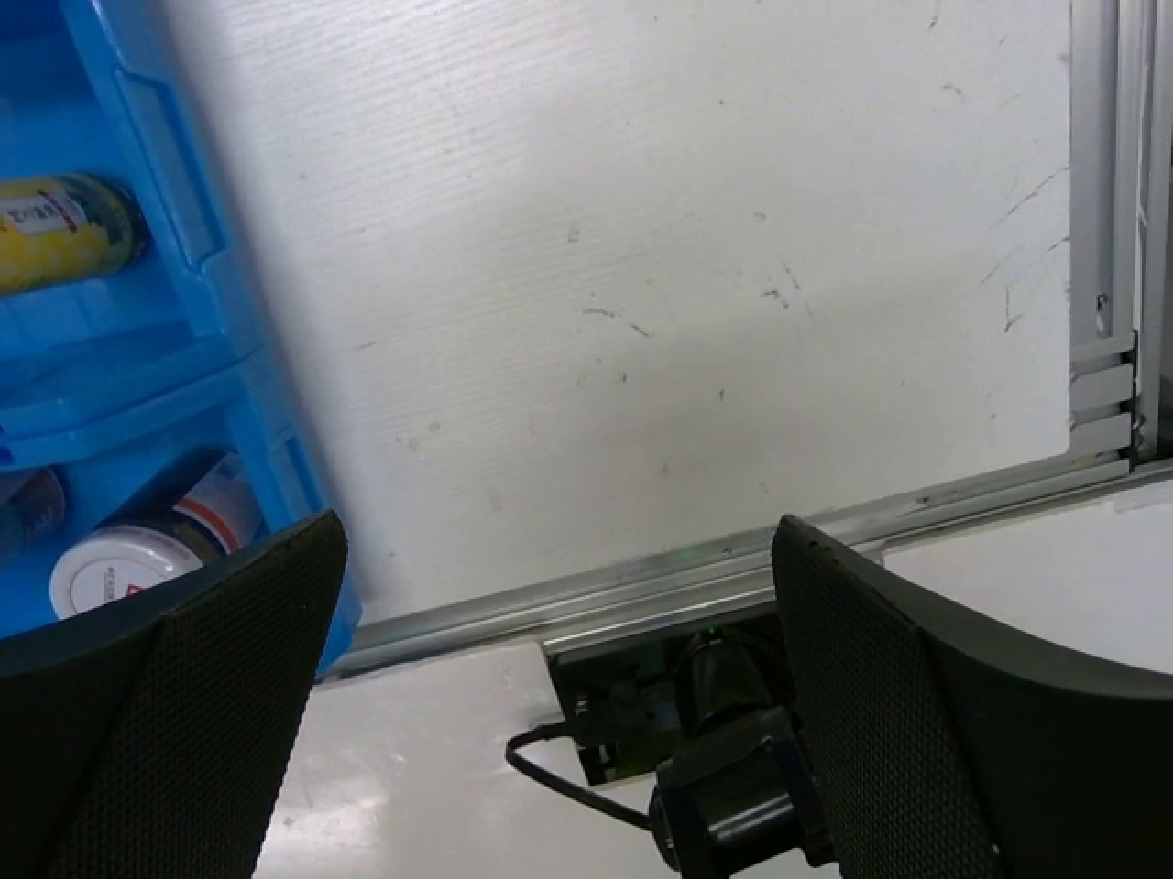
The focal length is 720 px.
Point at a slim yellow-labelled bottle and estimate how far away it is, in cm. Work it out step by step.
Position in the image: (70, 227)
Edge pixels: (62, 174), (74, 278)
Apparent size = √((74 - 62)² + (278 - 174)²) = 105 px
Physical size ≈ 4.3 cm
Depth = focal length · physical size / apparent size = 720 · 4.3 / 105 = 29.5 cm
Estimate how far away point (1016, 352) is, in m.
0.367
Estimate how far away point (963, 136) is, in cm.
32.5
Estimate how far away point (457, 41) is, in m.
0.303
